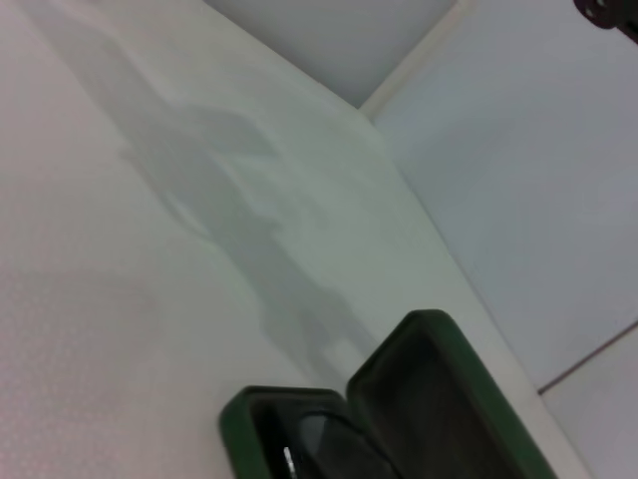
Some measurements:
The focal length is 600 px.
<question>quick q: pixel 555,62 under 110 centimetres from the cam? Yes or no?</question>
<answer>Yes.</answer>
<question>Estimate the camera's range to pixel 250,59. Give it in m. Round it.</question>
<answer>0.52 metres.</answer>
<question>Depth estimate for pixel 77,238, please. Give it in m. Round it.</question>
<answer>0.22 metres.</answer>
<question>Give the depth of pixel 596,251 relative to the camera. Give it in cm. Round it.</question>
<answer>47 centimetres.</answer>
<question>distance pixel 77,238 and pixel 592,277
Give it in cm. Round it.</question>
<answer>38 centimetres.</answer>
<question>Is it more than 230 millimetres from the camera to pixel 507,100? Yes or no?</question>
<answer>Yes.</answer>
